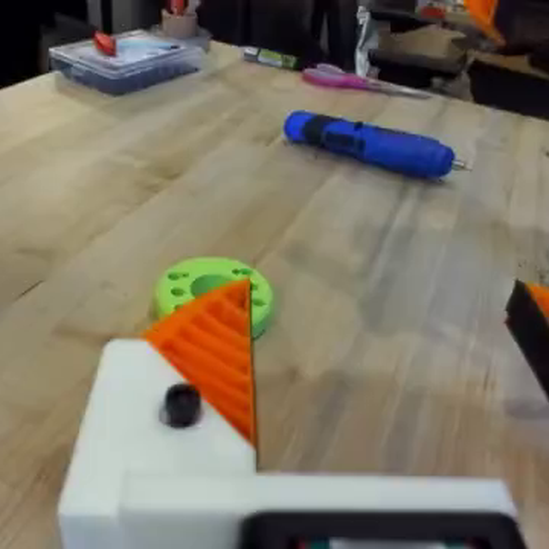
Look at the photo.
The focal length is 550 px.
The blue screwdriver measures 0.044 meters across.
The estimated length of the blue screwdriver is 0.207 meters.
